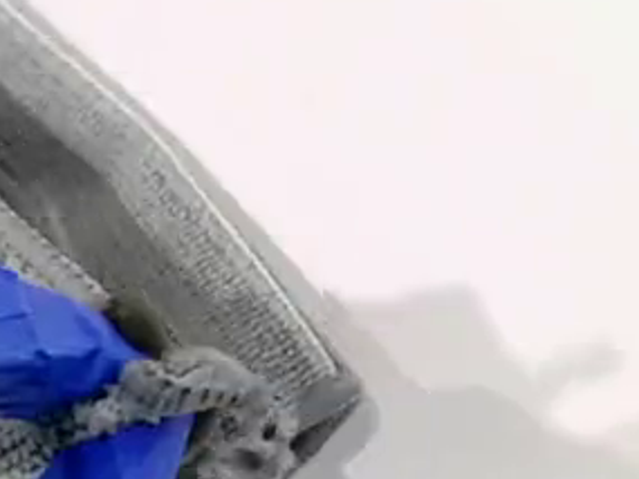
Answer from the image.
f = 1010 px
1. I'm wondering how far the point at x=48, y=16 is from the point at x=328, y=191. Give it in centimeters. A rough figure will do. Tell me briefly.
As the crow flies, the point at x=328, y=191 to the point at x=48, y=16 is 6 centimeters.
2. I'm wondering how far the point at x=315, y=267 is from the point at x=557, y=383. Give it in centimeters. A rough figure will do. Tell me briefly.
As the crow flies, the point at x=557, y=383 to the point at x=315, y=267 is 4 centimeters.
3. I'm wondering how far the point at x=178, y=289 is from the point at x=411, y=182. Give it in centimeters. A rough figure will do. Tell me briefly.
As the crow flies, the point at x=411, y=182 to the point at x=178, y=289 is 4 centimeters.
